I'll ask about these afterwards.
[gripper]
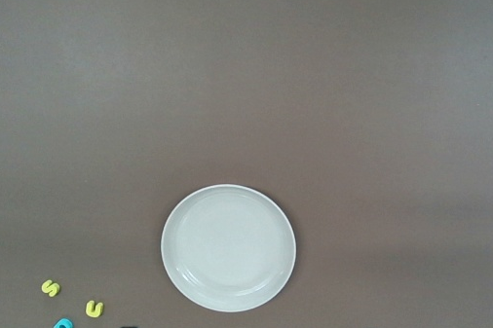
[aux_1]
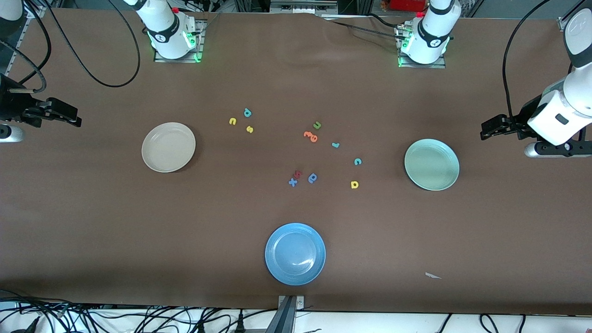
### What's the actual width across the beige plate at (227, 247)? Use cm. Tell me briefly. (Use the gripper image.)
Just about 19.9 cm.

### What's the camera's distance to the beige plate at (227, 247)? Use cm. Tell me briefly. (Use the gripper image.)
About 57.6 cm from the camera.

